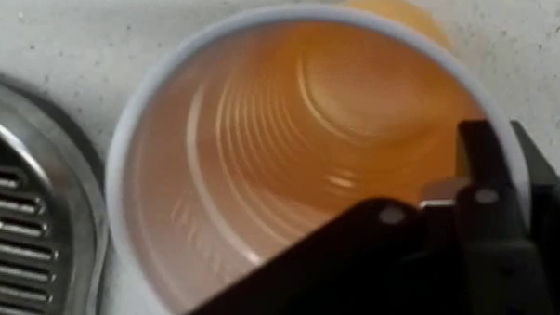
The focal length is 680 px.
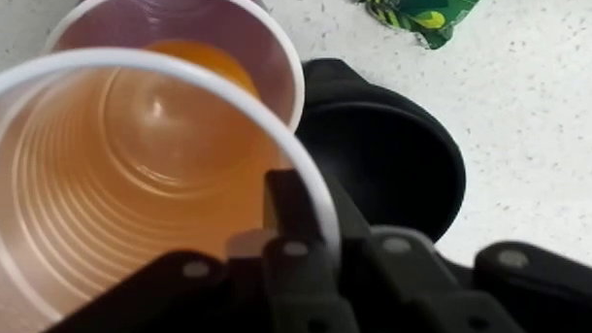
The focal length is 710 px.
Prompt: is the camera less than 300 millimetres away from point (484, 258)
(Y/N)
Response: Y

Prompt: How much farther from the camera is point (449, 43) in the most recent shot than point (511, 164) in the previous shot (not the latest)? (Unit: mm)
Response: 241 millimetres

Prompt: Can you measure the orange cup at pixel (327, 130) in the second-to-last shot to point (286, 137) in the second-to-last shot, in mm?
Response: 18 millimetres

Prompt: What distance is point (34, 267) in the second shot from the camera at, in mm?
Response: 183 millimetres

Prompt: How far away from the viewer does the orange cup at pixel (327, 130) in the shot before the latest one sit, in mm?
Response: 235 millimetres

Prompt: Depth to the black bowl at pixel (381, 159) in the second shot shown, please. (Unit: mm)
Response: 373 millimetres

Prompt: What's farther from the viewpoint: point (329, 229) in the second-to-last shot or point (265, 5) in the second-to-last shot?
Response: point (265, 5) in the second-to-last shot

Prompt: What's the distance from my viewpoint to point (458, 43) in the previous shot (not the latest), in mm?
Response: 258 millimetres

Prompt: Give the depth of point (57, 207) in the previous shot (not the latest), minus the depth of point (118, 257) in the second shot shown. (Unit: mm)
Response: 77 millimetres

